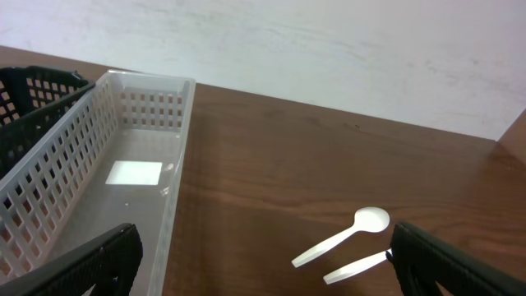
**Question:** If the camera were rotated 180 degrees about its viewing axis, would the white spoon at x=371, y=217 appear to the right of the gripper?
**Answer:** no

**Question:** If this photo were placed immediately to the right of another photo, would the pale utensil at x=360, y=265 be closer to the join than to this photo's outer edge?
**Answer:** no

